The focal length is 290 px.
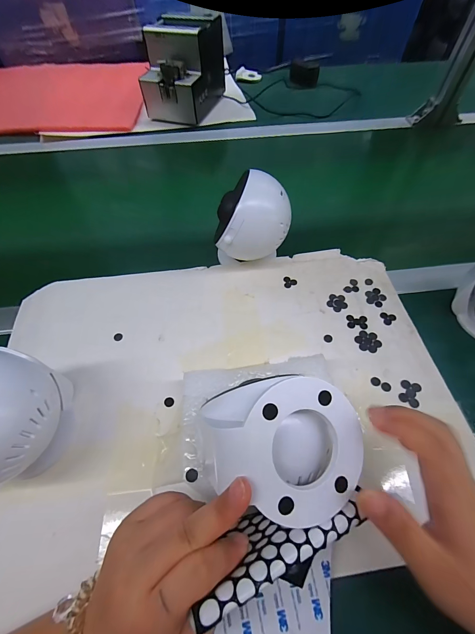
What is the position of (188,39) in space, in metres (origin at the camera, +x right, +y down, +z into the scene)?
(-0.096, -0.549, 0.567)

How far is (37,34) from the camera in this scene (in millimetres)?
779

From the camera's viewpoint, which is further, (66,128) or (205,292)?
(66,128)

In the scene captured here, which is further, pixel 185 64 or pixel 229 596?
pixel 185 64

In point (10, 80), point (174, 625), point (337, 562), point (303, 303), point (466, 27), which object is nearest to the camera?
point (174, 625)

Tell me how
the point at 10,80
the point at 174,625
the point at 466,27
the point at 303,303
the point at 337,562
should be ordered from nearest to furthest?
the point at 174,625, the point at 337,562, the point at 303,303, the point at 466,27, the point at 10,80

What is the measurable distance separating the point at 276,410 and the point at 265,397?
0.034 ft

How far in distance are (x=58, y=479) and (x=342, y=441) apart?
0.859ft

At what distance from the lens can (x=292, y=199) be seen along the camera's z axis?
4.062ft

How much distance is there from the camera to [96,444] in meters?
0.287

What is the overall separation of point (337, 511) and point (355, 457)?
0.110ft

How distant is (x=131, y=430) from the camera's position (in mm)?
294

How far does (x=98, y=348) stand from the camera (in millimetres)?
345

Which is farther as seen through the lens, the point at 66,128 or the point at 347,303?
the point at 66,128

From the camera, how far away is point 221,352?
33.5 cm

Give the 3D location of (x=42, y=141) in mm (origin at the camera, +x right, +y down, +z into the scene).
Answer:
(-427, -385, 627)

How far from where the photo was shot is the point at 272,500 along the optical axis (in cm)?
16.6

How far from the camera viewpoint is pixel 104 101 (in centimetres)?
72.5

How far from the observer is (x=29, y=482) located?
26.6cm

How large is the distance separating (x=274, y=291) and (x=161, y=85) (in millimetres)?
541

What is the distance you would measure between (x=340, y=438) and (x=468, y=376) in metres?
0.236

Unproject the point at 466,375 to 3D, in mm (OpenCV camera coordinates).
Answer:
(258, 66, 323)

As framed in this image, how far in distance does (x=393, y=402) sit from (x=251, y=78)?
2.979 feet
